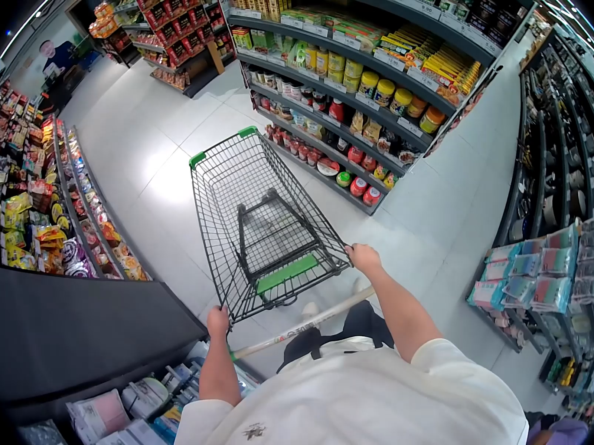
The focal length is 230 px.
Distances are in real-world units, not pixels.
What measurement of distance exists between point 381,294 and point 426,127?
0.618 m

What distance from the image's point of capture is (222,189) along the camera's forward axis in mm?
1242

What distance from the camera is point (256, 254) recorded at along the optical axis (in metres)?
1.184

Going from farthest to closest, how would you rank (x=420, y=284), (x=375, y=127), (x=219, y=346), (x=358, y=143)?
1. (x=420, y=284)
2. (x=358, y=143)
3. (x=375, y=127)
4. (x=219, y=346)

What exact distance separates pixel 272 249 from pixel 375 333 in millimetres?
705

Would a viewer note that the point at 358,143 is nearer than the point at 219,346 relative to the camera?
No

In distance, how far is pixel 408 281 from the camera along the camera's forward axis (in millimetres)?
1529

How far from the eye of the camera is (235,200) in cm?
122.6

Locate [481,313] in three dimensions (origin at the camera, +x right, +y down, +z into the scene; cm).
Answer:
(144.1, 71.3, 125.4)

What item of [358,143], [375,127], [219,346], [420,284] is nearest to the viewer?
[219,346]

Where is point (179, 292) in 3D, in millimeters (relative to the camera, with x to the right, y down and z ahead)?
(-880, 516, 1495)

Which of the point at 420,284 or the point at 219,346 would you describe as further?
the point at 420,284

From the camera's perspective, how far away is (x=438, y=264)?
152.7cm

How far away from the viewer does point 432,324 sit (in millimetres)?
323

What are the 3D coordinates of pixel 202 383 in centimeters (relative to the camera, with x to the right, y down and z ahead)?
(-19.6, 32.8, 35.4)

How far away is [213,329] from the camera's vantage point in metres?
0.578

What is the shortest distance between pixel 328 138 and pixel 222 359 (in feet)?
3.853

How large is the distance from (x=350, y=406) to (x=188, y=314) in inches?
58.00

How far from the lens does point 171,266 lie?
60.36 inches

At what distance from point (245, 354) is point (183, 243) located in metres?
1.219

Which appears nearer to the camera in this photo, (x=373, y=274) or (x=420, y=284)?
(x=373, y=274)

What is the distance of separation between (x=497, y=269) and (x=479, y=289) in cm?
19.6

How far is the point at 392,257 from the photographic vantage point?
1.619 metres
